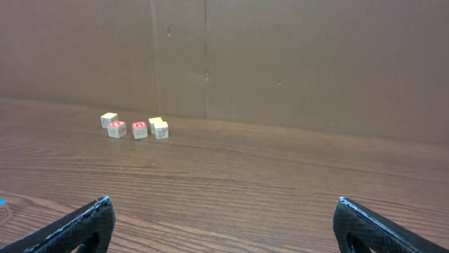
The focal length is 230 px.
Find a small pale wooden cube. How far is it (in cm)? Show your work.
Location: (116, 126)
Edges: (116, 121), (118, 137)
Span in the image = √((118 − 116)² + (137 − 121)²) = 16 px
Actual span ≈ 4.0 cm
Distance = focal length × actual span / span in the image = 230 × 4.0 / 16 = 57.5 cm
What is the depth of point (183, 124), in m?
0.618
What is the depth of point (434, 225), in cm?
32.7
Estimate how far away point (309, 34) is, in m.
0.519
